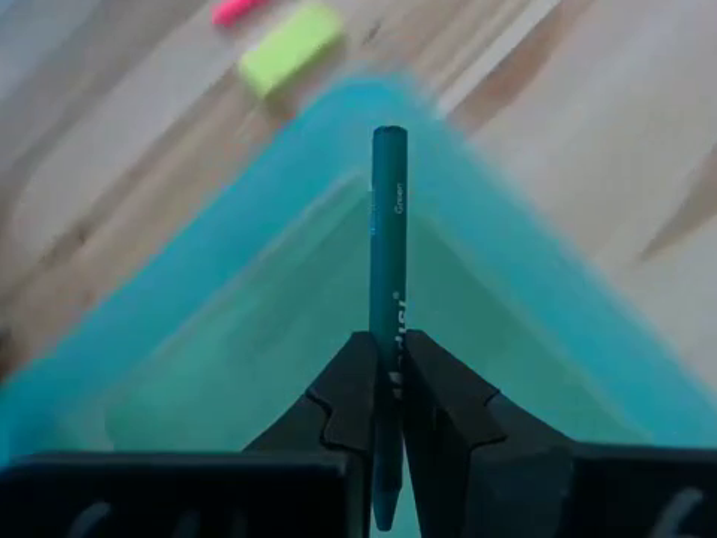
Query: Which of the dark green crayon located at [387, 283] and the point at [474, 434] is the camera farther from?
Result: the dark green crayon located at [387, 283]
